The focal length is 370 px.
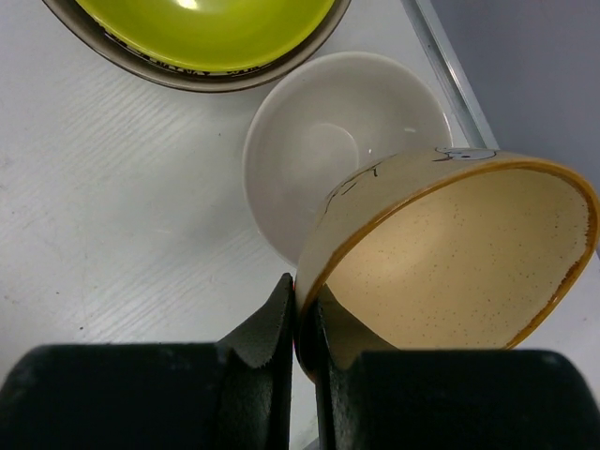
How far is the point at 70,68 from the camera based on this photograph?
197 millimetres

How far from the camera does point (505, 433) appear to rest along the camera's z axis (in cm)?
2.9

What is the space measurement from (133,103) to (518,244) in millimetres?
210

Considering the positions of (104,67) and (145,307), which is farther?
(145,307)

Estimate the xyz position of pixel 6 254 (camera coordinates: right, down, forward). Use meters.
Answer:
(-0.176, 0.014, 0.212)

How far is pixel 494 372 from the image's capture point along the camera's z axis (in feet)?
0.11

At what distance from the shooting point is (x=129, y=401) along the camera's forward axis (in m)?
0.03

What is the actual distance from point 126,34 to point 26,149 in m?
0.12

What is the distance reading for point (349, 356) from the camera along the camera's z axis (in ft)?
0.23

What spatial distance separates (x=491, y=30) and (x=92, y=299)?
1.052 ft

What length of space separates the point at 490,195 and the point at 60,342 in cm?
26.0

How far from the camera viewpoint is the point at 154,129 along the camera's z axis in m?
0.21

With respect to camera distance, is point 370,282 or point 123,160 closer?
point 370,282

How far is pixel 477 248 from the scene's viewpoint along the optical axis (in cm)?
16.0

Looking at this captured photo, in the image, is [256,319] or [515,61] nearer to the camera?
[256,319]

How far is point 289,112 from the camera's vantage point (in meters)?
0.22

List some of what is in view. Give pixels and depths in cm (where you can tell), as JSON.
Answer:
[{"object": "yellow-green bowl", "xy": [206, 28]}, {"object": "smooth cream bowl", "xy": [323, 151], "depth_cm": 24.3}, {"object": "tilted brown-banded bowl", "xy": [459, 272], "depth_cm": 16.6}]

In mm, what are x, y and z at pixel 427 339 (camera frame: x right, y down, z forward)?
(54, 49, 165)
